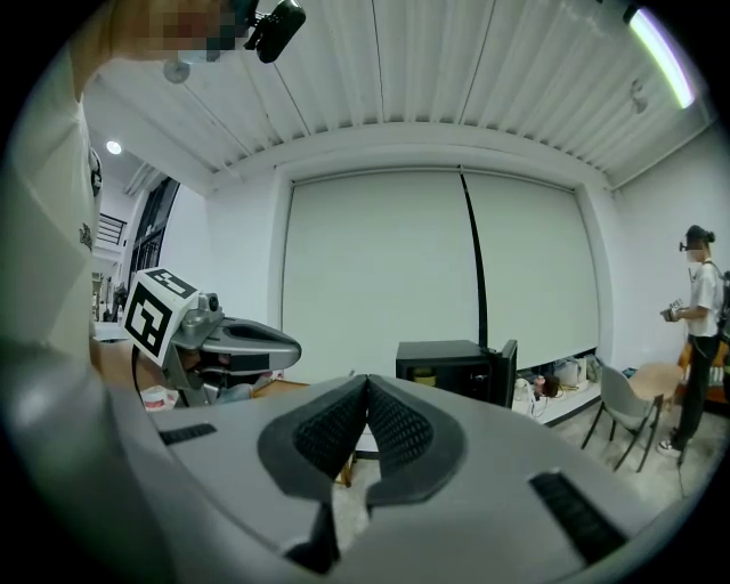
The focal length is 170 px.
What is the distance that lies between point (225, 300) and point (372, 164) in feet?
6.47

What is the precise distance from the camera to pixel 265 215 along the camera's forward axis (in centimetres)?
142.7

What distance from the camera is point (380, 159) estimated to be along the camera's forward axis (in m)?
1.41

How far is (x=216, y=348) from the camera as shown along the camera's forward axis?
0.14 metres

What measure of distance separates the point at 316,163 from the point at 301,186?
301 millimetres

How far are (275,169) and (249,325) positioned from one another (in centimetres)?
203.5

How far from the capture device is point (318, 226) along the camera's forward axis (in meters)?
1.53

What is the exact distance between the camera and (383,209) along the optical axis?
1486 millimetres

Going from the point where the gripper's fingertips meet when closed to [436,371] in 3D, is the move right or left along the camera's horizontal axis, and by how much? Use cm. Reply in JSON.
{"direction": "right", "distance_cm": 32.8}

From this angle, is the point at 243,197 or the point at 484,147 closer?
the point at 484,147

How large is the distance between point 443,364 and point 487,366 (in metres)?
0.18

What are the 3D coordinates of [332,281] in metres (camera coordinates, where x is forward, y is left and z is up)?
(1.464, 0.308, 0.086)

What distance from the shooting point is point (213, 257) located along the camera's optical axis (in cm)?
148.5

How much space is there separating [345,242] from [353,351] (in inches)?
37.37

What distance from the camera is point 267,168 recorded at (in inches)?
58.81

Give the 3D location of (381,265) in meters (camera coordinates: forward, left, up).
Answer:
(1.435, -0.112, 0.219)

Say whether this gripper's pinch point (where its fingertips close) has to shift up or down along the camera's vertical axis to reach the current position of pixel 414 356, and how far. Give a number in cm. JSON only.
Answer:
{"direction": "down", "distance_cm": 19.5}

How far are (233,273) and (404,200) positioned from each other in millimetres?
1773

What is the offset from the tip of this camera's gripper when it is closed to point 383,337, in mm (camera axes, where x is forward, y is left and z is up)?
(1267, -134, -322)

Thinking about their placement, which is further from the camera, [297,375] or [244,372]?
[297,375]

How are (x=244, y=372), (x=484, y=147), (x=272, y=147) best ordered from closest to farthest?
1. (x=244, y=372)
2. (x=484, y=147)
3. (x=272, y=147)

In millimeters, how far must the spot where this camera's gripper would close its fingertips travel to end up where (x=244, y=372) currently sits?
142

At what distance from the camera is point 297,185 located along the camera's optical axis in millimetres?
1617

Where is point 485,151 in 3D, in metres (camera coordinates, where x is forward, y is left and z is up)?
(1.231, -1.164, 1.395)

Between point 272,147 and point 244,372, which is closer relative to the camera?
point 244,372

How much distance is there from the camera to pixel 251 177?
5.025 ft

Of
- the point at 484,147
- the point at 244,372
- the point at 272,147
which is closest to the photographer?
the point at 244,372
